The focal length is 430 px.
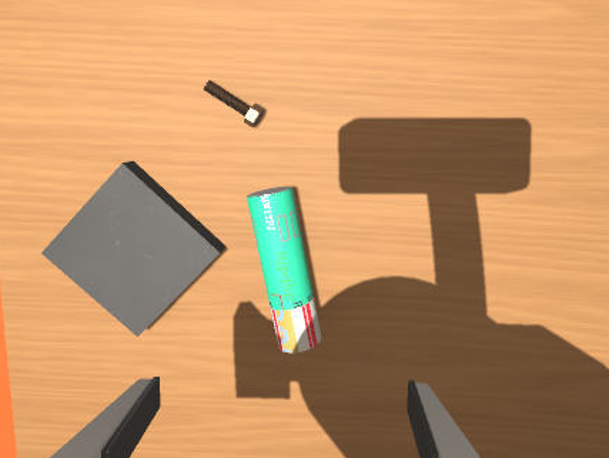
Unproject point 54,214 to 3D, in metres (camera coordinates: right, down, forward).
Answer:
(-0.105, -0.007, 0.194)

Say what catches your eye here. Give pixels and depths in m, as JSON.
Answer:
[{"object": "tile", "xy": [133, 247], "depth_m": 0.184}, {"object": "battery", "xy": [284, 268], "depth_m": 0.171}, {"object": "bolt", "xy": [236, 103], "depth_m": 0.168}]

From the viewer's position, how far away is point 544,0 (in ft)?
0.501

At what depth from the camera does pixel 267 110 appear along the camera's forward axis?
17.4 cm

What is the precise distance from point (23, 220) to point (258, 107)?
0.114 m

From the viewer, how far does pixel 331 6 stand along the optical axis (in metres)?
0.161

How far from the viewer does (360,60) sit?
16.5cm

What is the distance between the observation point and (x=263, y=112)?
0.171 m

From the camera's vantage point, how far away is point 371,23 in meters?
0.161

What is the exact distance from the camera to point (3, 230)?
0.198m

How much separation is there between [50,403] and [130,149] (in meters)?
0.125

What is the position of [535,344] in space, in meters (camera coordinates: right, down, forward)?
(0.102, 0.050, 0.188)

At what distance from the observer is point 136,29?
171 mm
